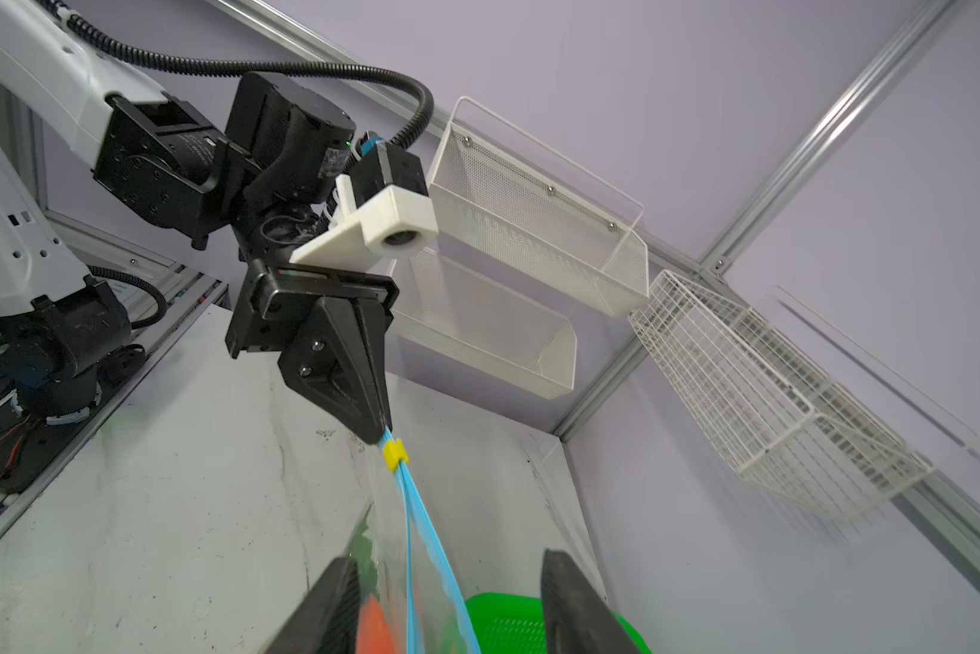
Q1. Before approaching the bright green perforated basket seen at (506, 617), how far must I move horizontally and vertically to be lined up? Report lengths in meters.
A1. Right: 0.065 meters, down: 0.332 meters

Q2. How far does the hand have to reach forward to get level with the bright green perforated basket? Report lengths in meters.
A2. 0.187 meters

